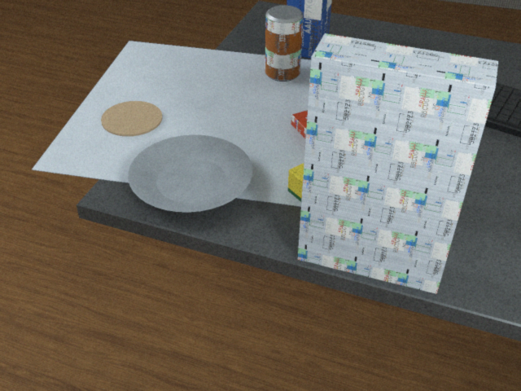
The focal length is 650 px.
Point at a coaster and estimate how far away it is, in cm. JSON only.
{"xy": [131, 118], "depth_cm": 108.6}
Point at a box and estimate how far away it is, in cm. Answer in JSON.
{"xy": [389, 156], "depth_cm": 70.0}
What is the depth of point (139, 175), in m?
0.952
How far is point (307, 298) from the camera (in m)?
1.931
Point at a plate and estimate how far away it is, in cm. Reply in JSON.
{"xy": [190, 173], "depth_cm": 97.6}
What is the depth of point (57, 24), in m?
3.292
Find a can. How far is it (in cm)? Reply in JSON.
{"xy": [283, 42], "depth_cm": 113.5}
